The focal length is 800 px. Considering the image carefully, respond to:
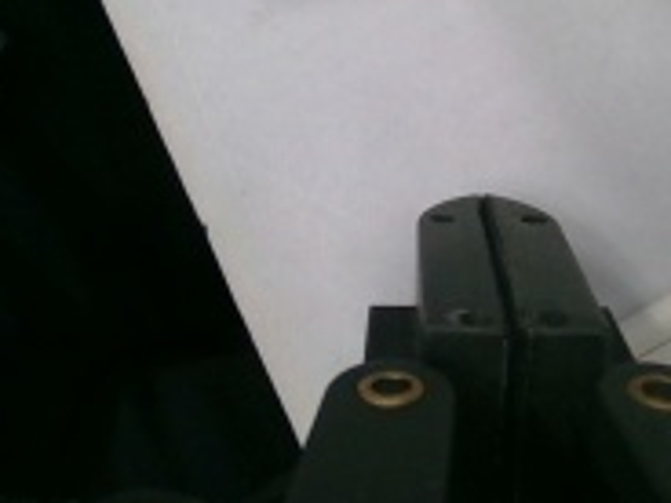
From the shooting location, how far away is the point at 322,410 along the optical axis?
0.064m

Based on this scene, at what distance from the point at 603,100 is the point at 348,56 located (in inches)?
1.59

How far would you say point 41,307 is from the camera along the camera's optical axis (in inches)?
9.83

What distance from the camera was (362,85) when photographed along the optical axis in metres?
0.123

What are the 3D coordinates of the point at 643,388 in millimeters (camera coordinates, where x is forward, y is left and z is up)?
(67, -26, -12)

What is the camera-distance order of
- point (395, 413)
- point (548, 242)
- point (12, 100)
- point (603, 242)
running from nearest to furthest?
point (395, 413), point (548, 242), point (603, 242), point (12, 100)

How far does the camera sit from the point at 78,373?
0.827 ft

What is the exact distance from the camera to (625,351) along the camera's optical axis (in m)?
0.079

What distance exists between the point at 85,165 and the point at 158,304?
0.050 m

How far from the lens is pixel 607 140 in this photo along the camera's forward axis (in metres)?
0.110

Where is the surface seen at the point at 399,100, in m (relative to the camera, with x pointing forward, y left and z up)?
(0.121, -0.010, 0.023)

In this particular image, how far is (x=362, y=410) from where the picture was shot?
6.6 centimetres

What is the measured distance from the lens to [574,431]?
73 millimetres

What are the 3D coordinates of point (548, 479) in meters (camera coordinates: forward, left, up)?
(0.075, -0.020, -0.022)

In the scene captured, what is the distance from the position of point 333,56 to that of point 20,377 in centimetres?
16.0

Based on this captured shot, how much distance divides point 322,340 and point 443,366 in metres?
0.042

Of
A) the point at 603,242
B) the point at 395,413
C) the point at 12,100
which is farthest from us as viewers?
the point at 12,100

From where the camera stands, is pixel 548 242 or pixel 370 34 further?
pixel 370 34

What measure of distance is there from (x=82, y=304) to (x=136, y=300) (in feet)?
0.055

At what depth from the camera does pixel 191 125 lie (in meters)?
0.129

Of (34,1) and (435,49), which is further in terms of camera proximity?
(34,1)

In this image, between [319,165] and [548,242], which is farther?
[319,165]

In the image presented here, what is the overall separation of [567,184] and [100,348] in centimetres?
18.6
